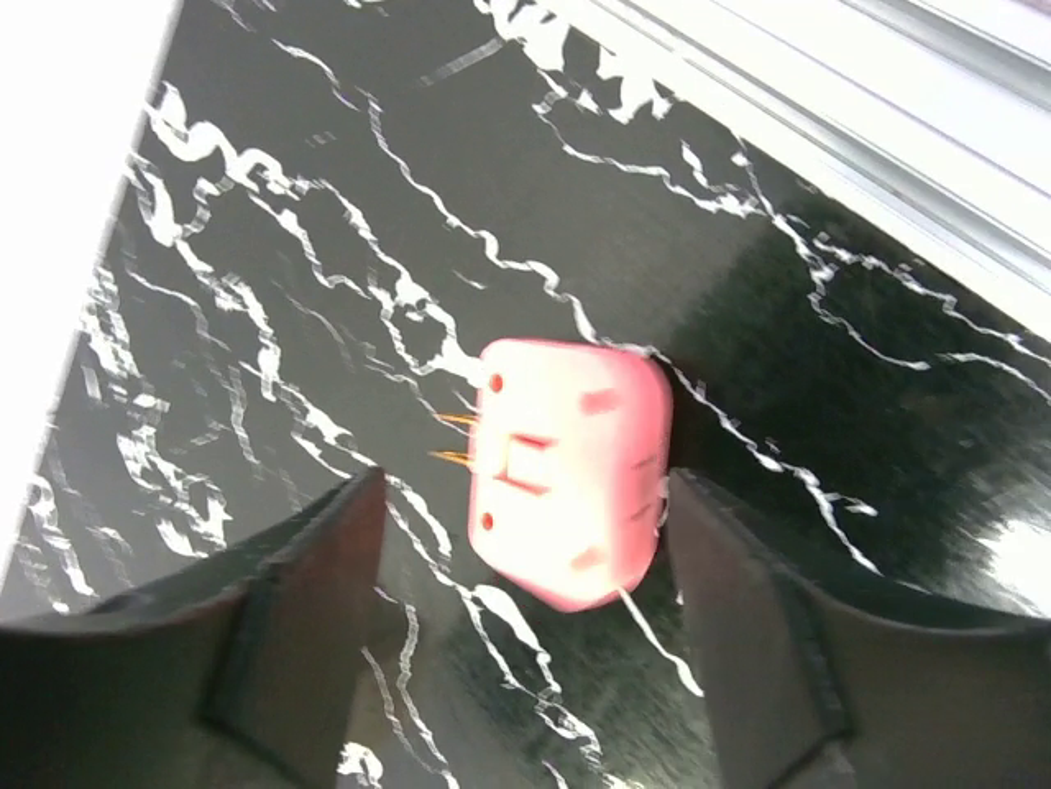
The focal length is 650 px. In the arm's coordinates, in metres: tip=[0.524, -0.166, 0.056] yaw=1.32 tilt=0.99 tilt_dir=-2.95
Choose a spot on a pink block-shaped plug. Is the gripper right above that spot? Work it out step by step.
Pink block-shaped plug: pixel (570, 431)
Where the gripper would land: (543, 481)
Offset right in the picture ≈ 0.008 m
Offset up in the picture ≈ 0.012 m
Picture right, in the arm's axes = (cos(yaw), sin(yaw)) = (cos(1.32), sin(1.32)) = (0.248, 0.969)
Picture up, in the arm's axes = (-sin(yaw), cos(yaw)) = (-0.969, 0.248)
Move = offset right × picture right + offset up × picture up = 0.008 × (0.248, 0.969) + 0.012 × (-0.969, 0.248) = (-0.010, 0.011) m
Target = tip + move = (0.524, -0.166) + (-0.010, 0.011) = (0.514, -0.155) m
Length of the move = √((-0.010)² + 0.011²) = 0.015 m
Lined up (within 0.02 m)? 0.015 < 0.02, so yes
